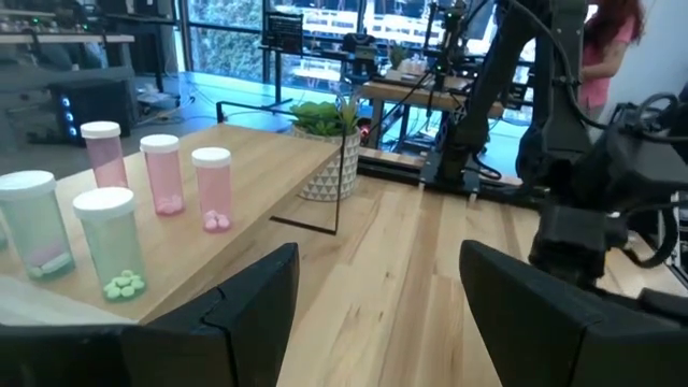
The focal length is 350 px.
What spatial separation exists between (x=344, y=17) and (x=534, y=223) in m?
3.55

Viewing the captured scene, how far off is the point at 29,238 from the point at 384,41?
12.457ft

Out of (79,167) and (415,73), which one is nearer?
(415,73)

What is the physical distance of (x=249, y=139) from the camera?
0.48m

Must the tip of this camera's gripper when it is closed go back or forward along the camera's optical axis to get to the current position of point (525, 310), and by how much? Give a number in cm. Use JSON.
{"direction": "back", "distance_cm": 3.6}

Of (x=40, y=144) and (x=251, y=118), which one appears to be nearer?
(x=40, y=144)

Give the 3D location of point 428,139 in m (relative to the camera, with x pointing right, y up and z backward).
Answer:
(0.715, 0.510, -3.086)

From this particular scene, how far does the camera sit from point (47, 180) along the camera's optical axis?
19.1cm

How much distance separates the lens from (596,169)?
0.32 m

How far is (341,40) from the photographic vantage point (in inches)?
145.73

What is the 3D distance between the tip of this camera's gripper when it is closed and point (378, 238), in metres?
0.45

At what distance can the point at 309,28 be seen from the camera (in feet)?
12.31

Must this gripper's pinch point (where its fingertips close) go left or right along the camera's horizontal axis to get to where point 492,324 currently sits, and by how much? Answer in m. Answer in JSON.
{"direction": "right", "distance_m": 0.026}

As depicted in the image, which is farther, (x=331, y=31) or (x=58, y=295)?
(x=331, y=31)

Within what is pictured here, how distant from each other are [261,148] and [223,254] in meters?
0.22

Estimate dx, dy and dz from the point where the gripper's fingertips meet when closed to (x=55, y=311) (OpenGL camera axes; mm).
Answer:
(-168, -43, -76)

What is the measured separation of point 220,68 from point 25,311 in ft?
15.71

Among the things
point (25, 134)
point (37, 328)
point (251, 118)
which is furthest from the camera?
point (251, 118)

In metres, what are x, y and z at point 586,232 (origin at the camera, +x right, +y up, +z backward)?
(0.199, -0.030, -0.287)

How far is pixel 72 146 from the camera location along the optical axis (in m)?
2.71

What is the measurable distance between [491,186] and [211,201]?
24.72 inches

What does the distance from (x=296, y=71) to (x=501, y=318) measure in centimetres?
422.2

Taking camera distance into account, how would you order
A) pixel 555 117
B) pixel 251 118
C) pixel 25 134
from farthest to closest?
pixel 251 118 → pixel 25 134 → pixel 555 117

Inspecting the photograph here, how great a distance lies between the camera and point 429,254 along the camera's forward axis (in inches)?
20.91

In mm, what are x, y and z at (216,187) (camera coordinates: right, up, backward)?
(-97, 7, -257)

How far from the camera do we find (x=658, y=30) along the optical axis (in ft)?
10.79

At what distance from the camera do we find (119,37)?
3.04 m
